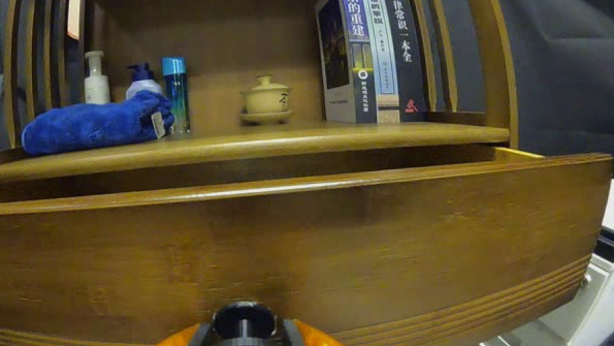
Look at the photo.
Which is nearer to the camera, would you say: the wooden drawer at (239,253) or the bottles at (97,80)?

wooden drawer

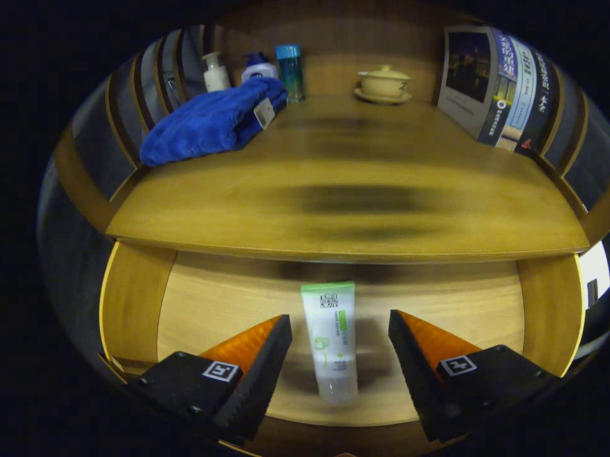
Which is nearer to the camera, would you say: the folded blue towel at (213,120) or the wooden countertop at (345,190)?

wooden countertop

